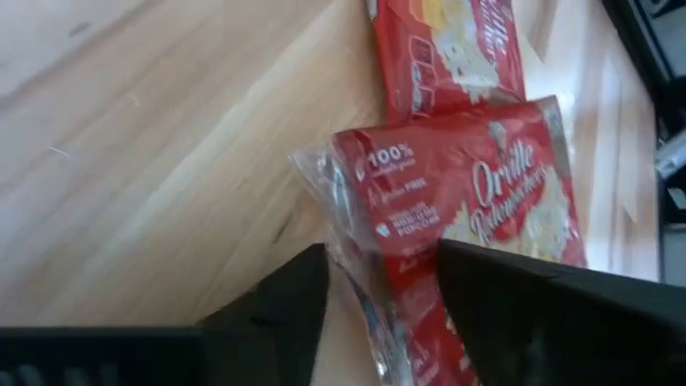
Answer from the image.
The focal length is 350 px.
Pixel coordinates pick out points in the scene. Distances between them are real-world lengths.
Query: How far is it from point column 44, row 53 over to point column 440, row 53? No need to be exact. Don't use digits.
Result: eleven centimetres
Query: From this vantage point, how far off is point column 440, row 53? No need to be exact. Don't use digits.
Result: thirteen centimetres
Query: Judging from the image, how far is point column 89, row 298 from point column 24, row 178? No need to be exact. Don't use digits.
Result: three centimetres
